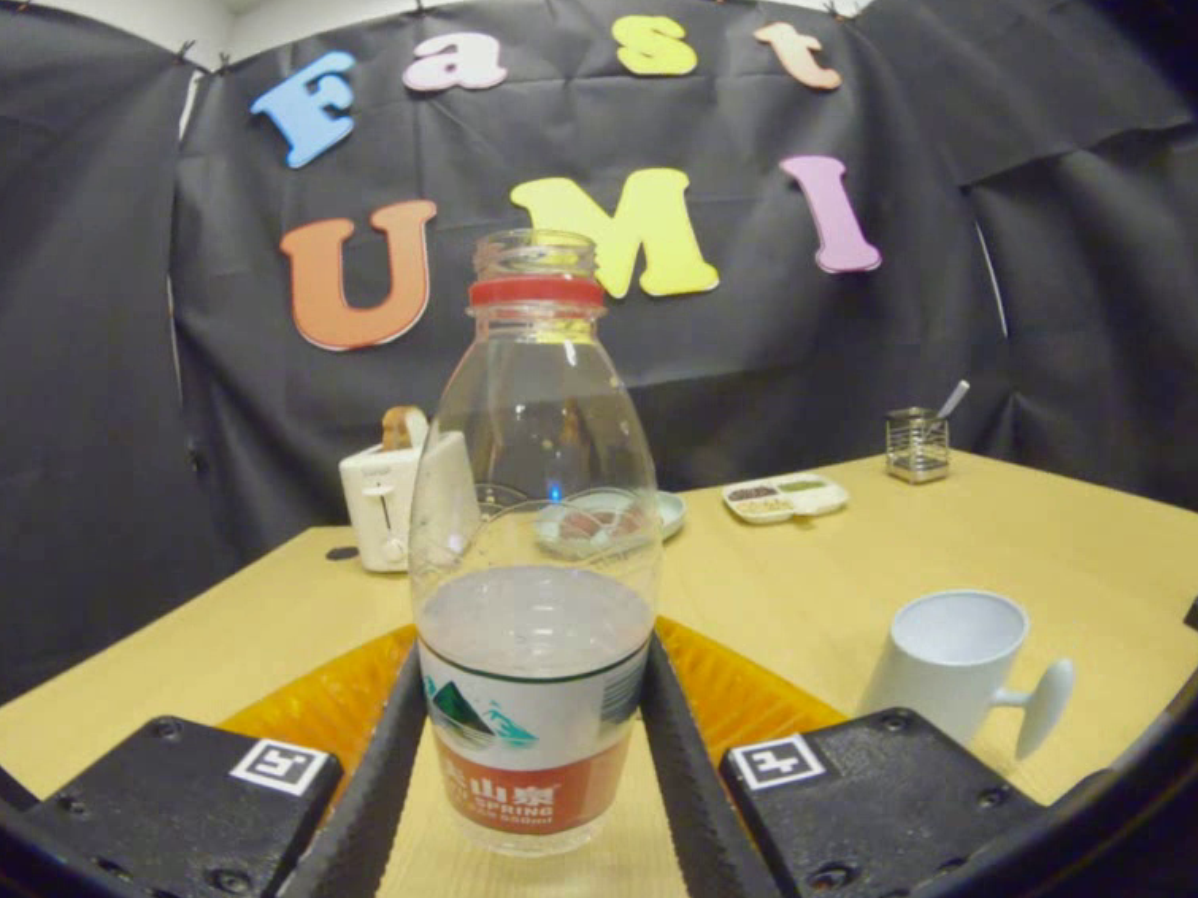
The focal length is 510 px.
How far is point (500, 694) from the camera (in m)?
0.10
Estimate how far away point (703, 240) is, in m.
0.83
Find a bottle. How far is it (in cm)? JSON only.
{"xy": [532, 521], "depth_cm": 10.2}
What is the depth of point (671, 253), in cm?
83.7
